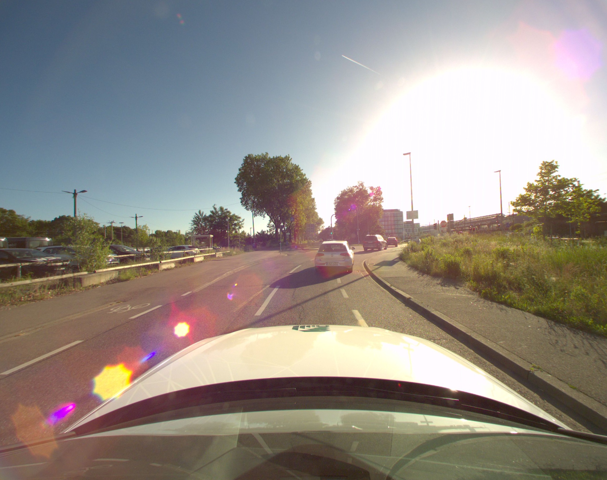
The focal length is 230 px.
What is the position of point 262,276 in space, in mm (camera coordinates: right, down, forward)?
(-1986, 1612, 9881)

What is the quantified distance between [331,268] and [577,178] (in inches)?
753

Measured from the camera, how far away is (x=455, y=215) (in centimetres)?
4033

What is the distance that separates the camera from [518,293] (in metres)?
5.29

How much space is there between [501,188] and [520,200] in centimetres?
1050

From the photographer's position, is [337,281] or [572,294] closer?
[572,294]

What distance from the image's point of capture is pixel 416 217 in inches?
781

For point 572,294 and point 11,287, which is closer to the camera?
point 572,294

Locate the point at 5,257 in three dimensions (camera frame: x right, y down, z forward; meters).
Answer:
(-13.19, 0.83, 9.93)

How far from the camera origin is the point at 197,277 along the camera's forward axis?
10060 millimetres

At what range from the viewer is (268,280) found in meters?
8.89

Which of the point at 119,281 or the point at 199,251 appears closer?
the point at 119,281

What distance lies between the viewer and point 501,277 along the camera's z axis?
6.80 meters

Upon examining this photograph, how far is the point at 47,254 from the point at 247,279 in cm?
1078

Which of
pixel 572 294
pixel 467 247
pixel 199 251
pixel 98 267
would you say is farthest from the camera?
pixel 199 251

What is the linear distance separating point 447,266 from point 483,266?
1.58 metres

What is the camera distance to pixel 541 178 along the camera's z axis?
57.5ft

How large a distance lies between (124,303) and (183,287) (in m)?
1.94

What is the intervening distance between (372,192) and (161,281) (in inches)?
3016

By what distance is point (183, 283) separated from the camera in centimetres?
889

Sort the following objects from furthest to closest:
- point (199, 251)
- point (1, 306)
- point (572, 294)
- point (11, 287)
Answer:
point (199, 251) → point (11, 287) → point (1, 306) → point (572, 294)

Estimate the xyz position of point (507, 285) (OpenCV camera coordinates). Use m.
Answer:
(5.56, 1.28, 6.33)

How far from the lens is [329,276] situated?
370 inches
